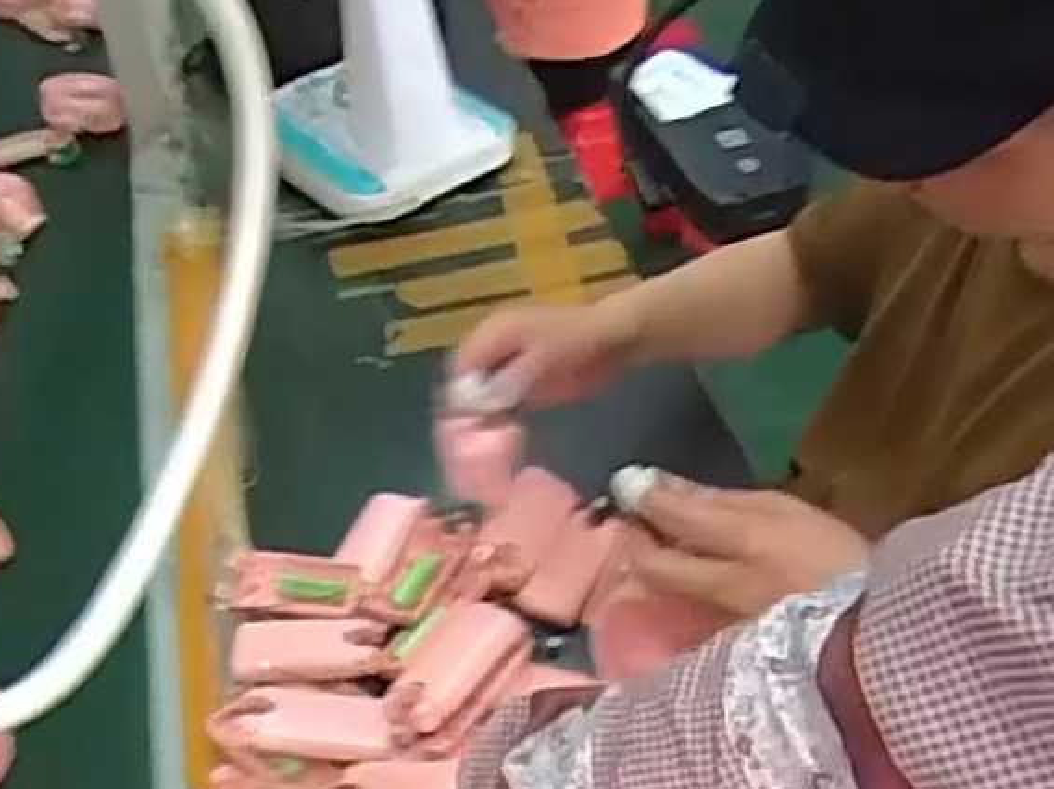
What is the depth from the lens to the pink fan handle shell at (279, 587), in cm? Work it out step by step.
Edge pixels: (217, 583), (361, 591)
Real size parallel to the image plane ~ 9.7 cm
Size in the image = sqrt((361 - 217)**2 + (591 - 583)**2) = 144 px
Focal length ~ 1210 px
Depth = focal length * real size / size in the image = 1210 * 9.7 / 144 = 81.5 cm
